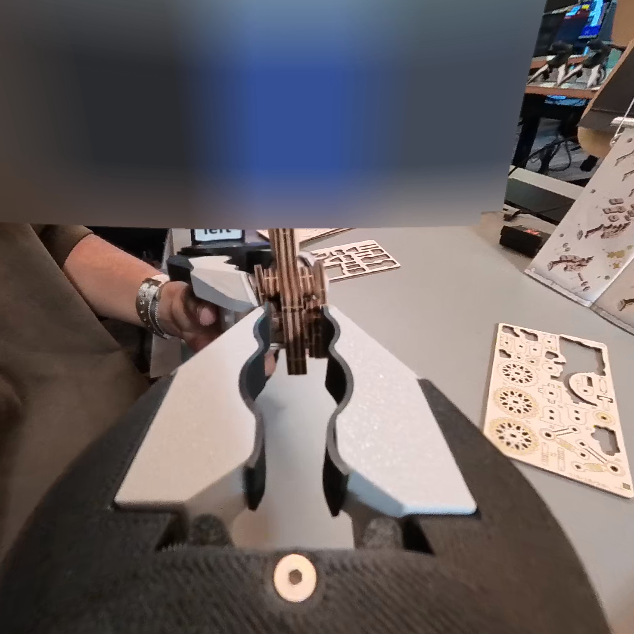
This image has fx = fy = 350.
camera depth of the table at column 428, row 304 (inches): 16.4
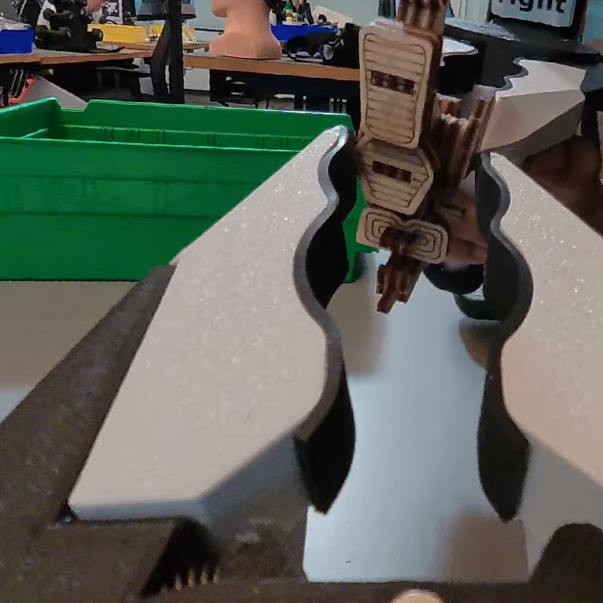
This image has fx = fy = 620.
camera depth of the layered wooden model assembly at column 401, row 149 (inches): 5.2
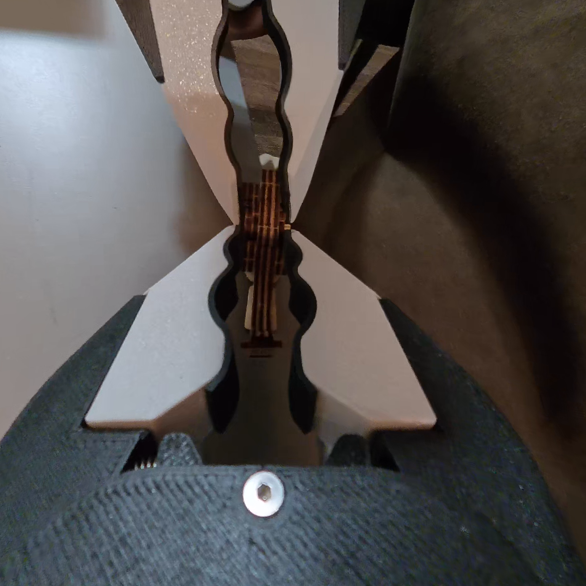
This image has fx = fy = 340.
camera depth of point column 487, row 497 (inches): 2.3
